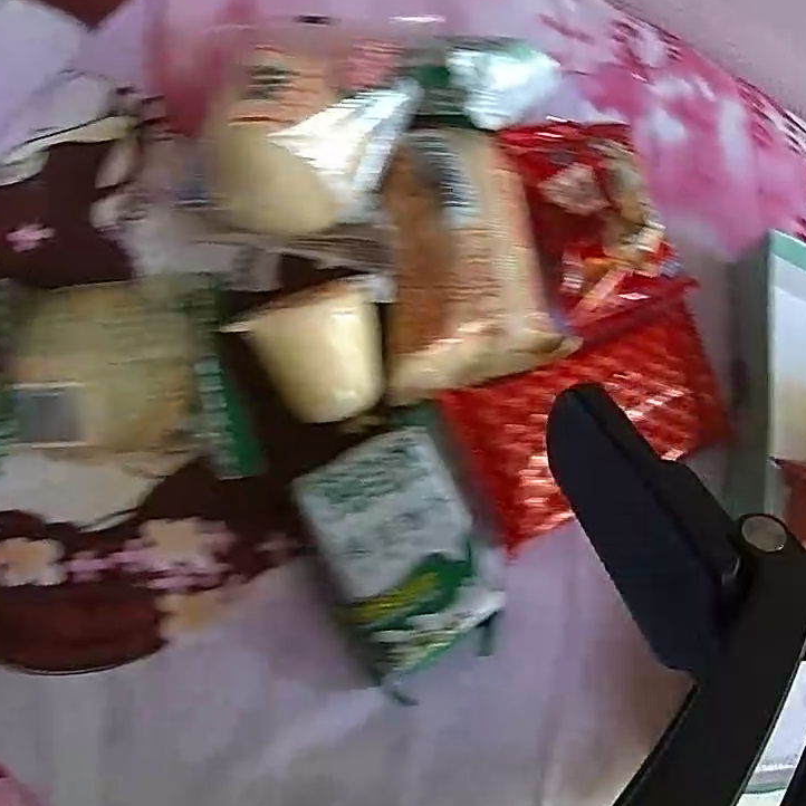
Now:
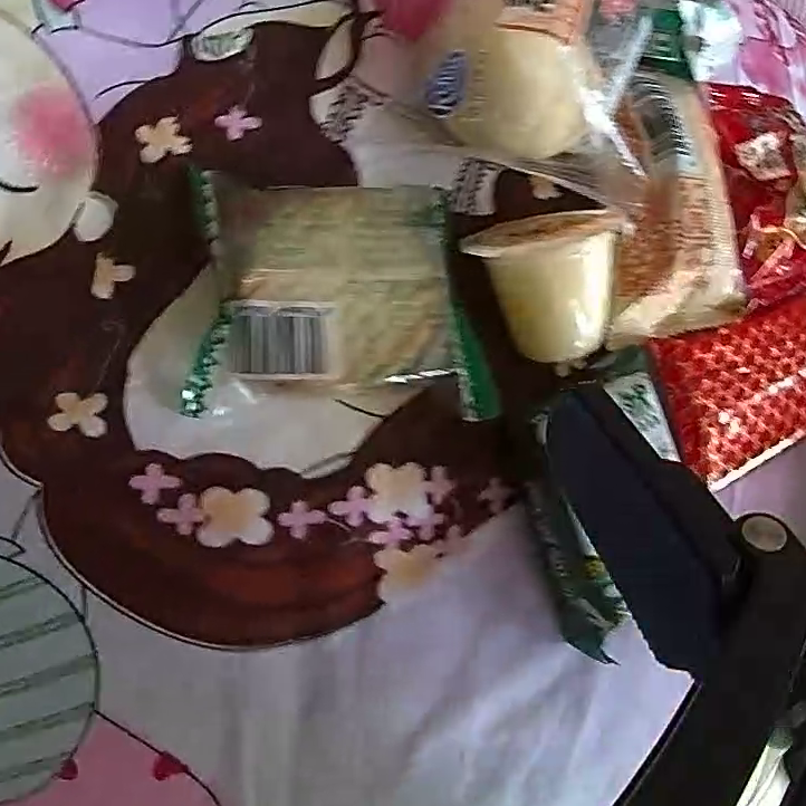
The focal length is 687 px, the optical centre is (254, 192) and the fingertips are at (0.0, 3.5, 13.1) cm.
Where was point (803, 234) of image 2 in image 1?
[636, 262]
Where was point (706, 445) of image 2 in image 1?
[515, 489]
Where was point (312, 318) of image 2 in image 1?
[68, 396]
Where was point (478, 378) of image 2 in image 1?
[243, 441]
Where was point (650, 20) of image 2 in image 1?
[415, 80]
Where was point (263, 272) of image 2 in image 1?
[31, 360]
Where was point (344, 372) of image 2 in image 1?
[102, 440]
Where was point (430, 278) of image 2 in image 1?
[178, 356]
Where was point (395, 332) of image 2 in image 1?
[149, 404]
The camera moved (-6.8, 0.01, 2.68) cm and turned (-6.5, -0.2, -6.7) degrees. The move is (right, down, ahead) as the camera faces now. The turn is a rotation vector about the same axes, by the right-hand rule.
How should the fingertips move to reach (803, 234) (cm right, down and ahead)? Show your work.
Same point in image 1: (636, 262)
Lens distortion: too large to triangulate
Depth by eye ≈ 19.5 cm
Right of the camera ≈ 20.4 cm
Down from the camera ≈ 1.6 cm
Offset = (right, down, depth) − fingertips = (20.4, 1.6, 19.5) − (0.0, 3.5, 13.1) = (20.4, -1.9, 6.4) cm
Is that point where the fingertips would close? no
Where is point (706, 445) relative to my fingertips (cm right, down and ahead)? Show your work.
Same point in image 1: (515, 489)
Lens distortion: too large to triangulate
Depth by eye ≈ 16.8 cm
Right of the camera ≈ 14.0 cm
Down from the camera ≈ 7.8 cm
Offset = (right, down, depth) − fingertips = (14.0, 7.8, 16.8) − (0.0, 3.5, 13.1) = (14.0, 4.3, 3.7) cm
Is that point where the fingertips would close? no
